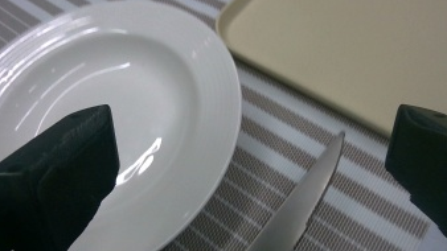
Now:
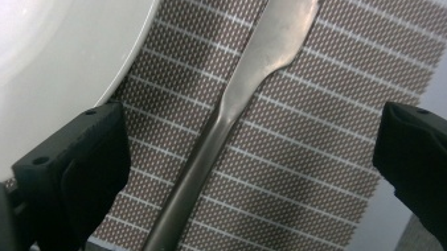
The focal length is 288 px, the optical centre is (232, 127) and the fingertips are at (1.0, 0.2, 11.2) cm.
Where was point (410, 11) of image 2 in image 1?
[373, 245]
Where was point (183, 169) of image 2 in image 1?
out of view
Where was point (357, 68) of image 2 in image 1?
out of view
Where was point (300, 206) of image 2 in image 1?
out of view
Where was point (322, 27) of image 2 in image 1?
[308, 241]
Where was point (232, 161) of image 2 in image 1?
out of view
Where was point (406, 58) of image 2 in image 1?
out of view
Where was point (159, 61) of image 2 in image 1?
[195, 235]
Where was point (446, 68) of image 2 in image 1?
out of view
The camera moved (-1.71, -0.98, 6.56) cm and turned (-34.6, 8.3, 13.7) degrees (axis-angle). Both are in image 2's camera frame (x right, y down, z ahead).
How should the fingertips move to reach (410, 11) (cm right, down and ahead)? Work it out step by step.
Match in image 1: (373, 245)
Lens distortion: small
Without the rotation = (373, 245) rotated by (34.6, -8.3, -13.7) degrees = (323, 35)
Shift in x = 323 - 410 = -87 px
Pixels from centre = 323 - 232 = 91 px
Depth = (focal length * move right - pixels from centre * move ahead) / shift = (288 * (-1.71) - 91 * 6.56) / (-87) = (-492.48 - 596.96) / (-87) = -1089.44 / (-87) = 12.5 cm
Right of the camera = (x - centre x) * depth / focal length = (410 - 232) * 12.5 / 288 = 7.7 cm
Down from the camera = (y - centre y) * depth / focal length = (11 - 127) * 12.5 / 288 = -5.0 cm
Offset = (right, down, depth) - fingertips = (7.7, -5.0, 12.5) - (1.0, 0.2, 11.2) = (6.7, -5.2, 1.3) cm
Would closing now pinch that exact spot? no
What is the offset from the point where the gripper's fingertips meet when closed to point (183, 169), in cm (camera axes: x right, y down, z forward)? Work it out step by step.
Match in image 1: out of view, so can't triangulate
Depth: about 13.5 cm
Right of the camera = (x - centre x) * depth / focal length = (183 - 232) * 13.5 / 288 = -2.3 cm
Down from the camera = (y - centre y) * depth / focal length = (169 - 127) * 13.5 / 288 = 2.0 cm
Offset = (right, down, depth) - fingertips = (-2.3, 2.0, 13.5) - (1.0, 0.2, 11.2) = (-3.3, 1.8, 2.3) cm
Would closing now pinch that exact spot? no
